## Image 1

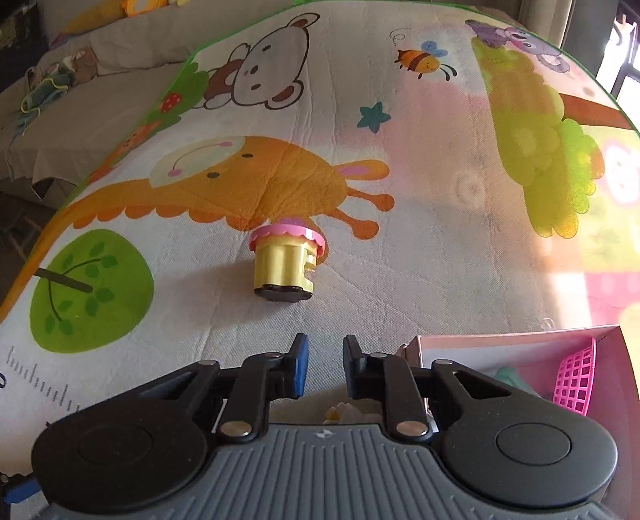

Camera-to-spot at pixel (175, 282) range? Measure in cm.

Depth: 22.6 cm.

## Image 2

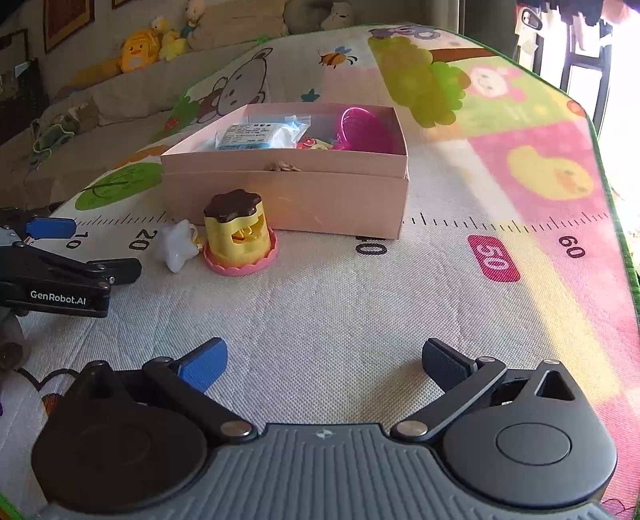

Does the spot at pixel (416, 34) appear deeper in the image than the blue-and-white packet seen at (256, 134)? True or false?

true

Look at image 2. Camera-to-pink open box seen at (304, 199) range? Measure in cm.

I'd estimate 21.6 cm.

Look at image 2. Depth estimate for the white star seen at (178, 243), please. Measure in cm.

That's 19.5 cm.

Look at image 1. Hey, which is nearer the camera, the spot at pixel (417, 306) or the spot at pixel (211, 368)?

The nearer one is the spot at pixel (211, 368).

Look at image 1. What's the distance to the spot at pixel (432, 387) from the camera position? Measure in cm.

Somewhere near 8.6 cm.

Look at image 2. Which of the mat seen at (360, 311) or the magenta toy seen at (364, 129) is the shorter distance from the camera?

I'd say the mat.

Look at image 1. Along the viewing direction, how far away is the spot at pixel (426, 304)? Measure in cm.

Maybe 23.1 cm.

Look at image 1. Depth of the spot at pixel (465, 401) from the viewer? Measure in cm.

Somewhere near 6.3 cm.

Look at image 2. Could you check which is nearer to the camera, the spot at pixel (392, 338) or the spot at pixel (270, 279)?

The spot at pixel (392, 338) is the nearer one.

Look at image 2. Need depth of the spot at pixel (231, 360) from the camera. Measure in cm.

Its depth is about 15.2 cm.

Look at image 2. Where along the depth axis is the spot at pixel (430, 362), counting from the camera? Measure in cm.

12.8 cm or so.

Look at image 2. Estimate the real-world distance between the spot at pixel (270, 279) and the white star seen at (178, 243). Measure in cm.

They're about 7.2 cm apart.

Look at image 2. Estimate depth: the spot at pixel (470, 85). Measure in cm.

Depth: 39.1 cm.

